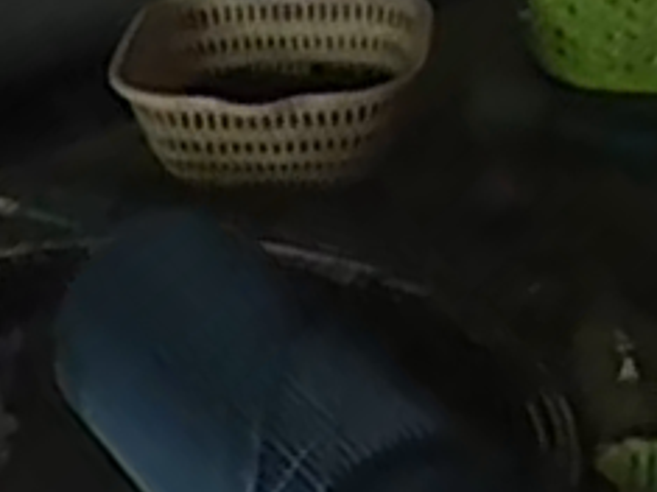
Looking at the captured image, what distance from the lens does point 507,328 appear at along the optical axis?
2.826 feet

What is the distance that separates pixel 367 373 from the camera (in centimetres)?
70.6

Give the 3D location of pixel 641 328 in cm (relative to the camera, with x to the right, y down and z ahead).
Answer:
(16.8, 4.4, 90.8)

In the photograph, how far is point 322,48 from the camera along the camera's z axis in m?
1.247

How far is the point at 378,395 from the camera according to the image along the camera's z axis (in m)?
0.699

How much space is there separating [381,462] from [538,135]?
0.557 m

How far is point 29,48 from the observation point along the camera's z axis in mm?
1860

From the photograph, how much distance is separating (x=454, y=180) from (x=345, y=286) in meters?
0.192

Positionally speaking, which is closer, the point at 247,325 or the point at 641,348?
the point at 247,325

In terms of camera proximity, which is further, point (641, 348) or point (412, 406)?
point (641, 348)

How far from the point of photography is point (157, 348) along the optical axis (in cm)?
80.3

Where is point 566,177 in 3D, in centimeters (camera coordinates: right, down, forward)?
(16.5, -4.8, 117.8)

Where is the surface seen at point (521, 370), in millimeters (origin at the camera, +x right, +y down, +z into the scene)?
(93, 60, 816)

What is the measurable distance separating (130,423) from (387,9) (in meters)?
0.503

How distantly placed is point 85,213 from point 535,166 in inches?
12.58

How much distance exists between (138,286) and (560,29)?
1.670ft

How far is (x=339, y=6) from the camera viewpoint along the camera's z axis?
123.1cm

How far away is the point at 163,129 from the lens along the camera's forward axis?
1.099 m

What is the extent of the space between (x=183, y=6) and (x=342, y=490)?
2.211 feet

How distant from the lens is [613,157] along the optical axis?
116.4 centimetres
